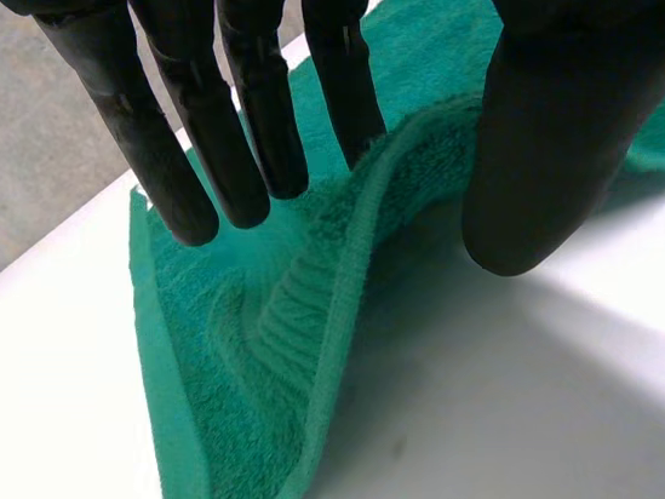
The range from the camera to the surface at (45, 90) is 56.4 centimetres.
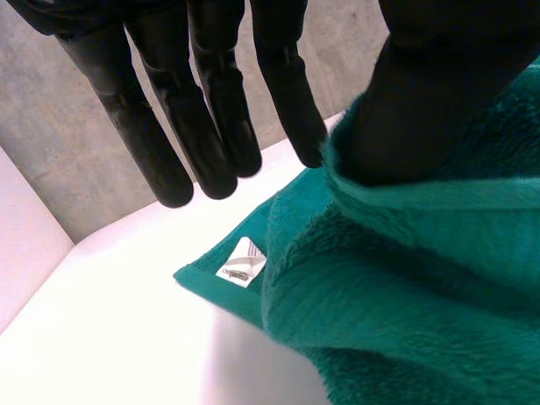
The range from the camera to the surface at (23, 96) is 58.7 centimetres.
